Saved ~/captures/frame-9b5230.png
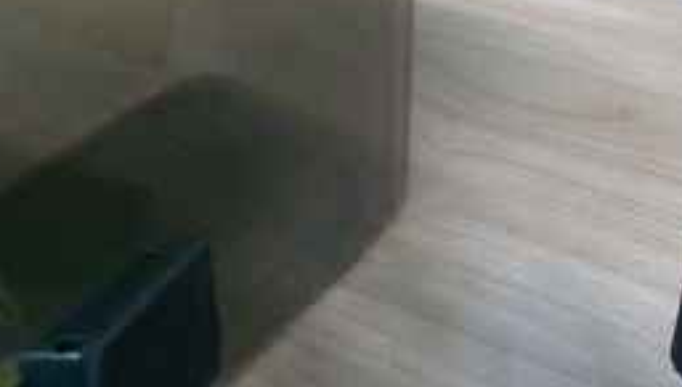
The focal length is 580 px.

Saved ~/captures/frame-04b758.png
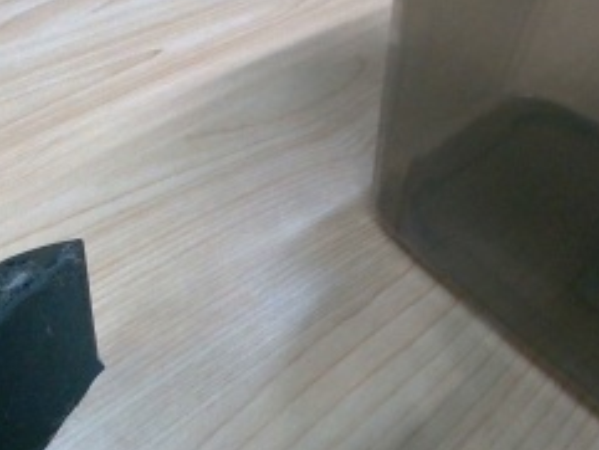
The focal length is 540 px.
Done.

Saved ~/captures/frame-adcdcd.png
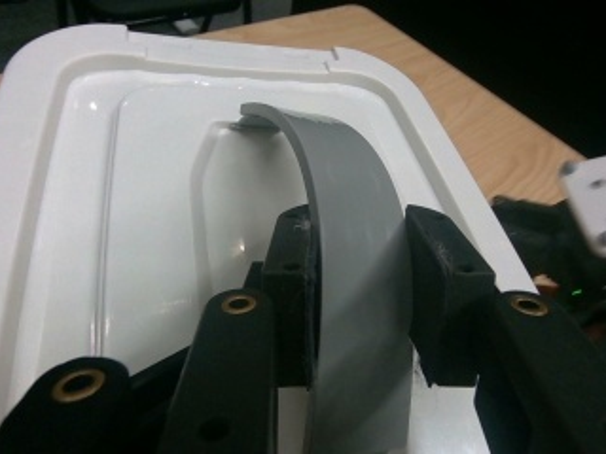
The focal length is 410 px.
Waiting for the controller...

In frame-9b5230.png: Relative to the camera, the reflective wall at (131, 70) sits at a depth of 0.083 m.
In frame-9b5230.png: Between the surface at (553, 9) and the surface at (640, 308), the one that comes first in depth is the surface at (640, 308).
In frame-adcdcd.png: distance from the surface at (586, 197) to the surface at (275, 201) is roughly 0.139 m
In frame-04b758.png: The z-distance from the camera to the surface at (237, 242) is 0.184 m.
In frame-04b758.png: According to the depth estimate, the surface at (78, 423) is 0.141 m from the camera.
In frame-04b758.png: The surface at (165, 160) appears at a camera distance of 0.207 m.
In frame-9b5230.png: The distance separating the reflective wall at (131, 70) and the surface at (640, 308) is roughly 0.133 m.
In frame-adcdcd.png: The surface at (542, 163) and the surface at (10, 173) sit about 0.501 m from each other.
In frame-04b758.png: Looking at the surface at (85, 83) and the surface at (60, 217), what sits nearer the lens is the surface at (60, 217).
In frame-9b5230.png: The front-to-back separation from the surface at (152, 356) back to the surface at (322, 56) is 0.038 m.
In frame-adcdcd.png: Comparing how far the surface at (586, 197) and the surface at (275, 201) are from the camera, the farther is the surface at (586, 197).
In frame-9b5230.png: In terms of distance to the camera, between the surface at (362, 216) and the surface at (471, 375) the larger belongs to the surface at (362, 216).
